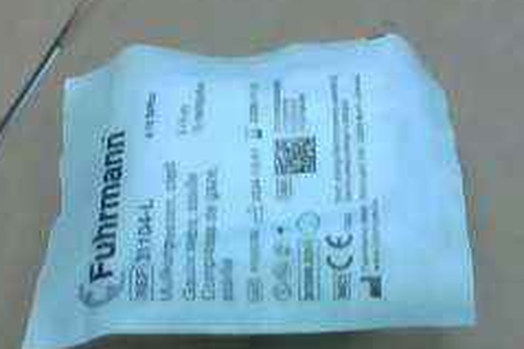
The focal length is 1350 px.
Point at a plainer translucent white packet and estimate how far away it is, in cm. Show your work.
Pixel: (277, 194)
Edges: (62, 201), (462, 176)
Apparent size = √((462 - 62)² + (201 - 176)²) = 401 px
Real size ≈ 8.0 cm
Depth = focal length × real size / apparent size = 1350 × 8.0 / 401 = 26.9 cm
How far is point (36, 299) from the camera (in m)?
0.262
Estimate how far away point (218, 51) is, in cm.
31.5
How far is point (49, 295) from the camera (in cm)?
26.0
